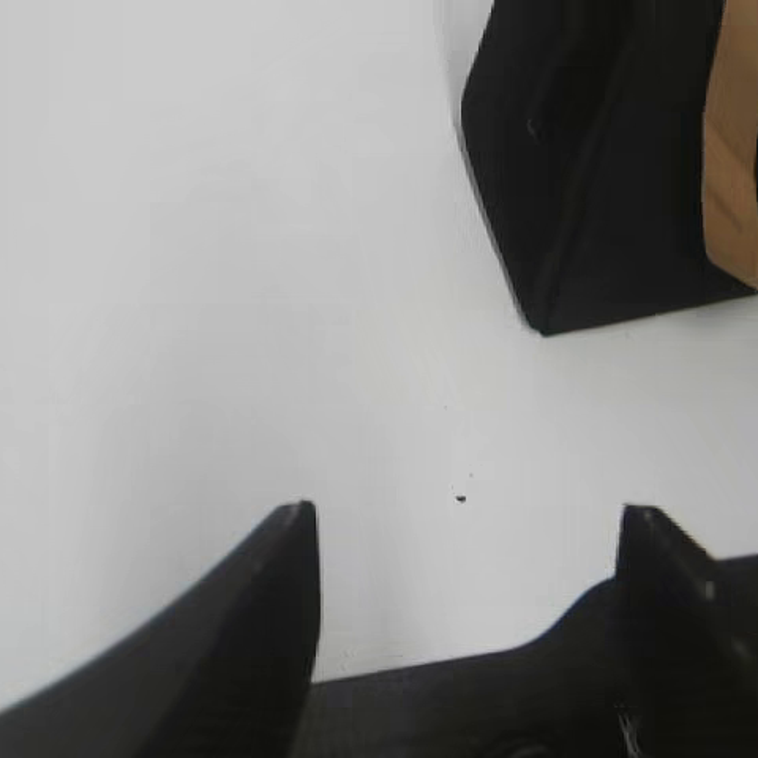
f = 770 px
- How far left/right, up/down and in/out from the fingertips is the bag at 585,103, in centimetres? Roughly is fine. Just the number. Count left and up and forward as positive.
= (-4, 6, 21)
